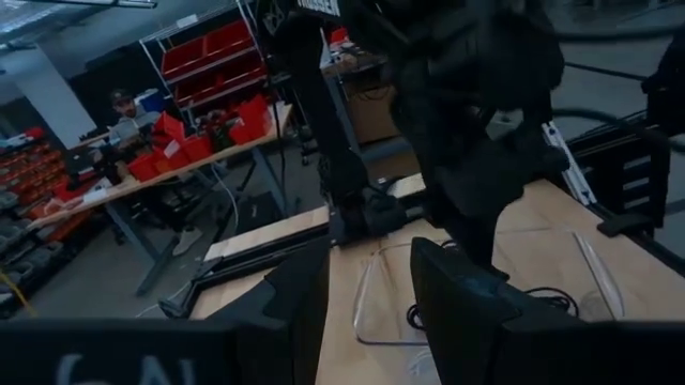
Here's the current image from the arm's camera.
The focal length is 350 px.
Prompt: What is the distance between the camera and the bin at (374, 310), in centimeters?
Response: 51.8

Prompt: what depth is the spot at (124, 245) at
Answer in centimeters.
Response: 352.9

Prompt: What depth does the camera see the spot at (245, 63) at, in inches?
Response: 152.3

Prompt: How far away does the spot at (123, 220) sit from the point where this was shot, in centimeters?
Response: 261.5

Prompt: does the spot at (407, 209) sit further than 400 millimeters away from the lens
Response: yep

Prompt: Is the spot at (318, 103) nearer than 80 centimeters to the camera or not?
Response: yep

